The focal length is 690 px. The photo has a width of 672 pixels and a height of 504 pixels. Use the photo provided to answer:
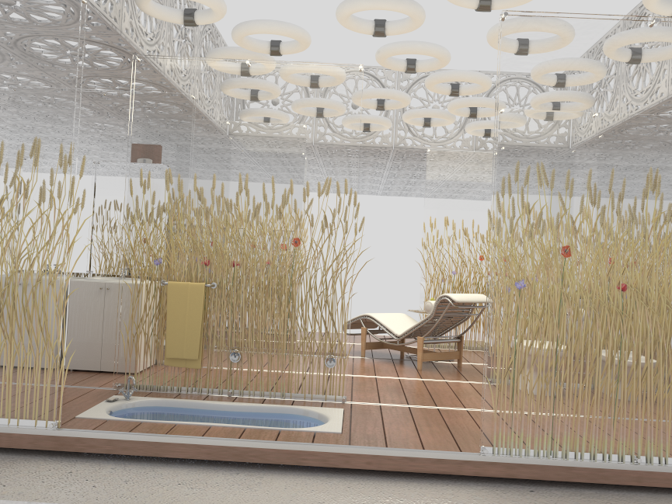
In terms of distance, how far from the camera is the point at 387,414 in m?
4.97

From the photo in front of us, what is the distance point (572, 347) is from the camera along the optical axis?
13.1 ft

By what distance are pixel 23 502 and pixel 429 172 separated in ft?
21.8

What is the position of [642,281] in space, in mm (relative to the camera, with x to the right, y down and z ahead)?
(1774, 170, 3978)

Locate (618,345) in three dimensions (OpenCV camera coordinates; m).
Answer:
(1.63, 0.54, 3.98)

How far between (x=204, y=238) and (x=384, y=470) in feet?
7.38

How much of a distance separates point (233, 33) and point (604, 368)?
13.5 feet

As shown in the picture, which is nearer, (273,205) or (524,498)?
(524,498)

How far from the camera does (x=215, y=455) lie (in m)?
4.06

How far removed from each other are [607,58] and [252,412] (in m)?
3.32

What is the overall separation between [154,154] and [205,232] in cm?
72

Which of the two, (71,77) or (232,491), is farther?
(71,77)

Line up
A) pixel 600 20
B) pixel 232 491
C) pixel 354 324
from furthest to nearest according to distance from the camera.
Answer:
pixel 354 324
pixel 600 20
pixel 232 491

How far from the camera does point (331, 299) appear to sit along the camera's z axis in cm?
528

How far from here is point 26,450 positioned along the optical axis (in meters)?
4.22

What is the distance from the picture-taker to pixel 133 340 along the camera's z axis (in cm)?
533

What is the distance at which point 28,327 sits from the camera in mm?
4088

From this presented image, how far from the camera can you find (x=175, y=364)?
5261 mm

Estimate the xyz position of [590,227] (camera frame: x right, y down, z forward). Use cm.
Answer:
(148, -14, 399)

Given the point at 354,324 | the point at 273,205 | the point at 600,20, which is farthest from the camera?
the point at 354,324

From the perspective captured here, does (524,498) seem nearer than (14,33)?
Yes

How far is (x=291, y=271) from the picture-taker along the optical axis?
5.30 m

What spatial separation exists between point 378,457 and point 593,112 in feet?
7.78
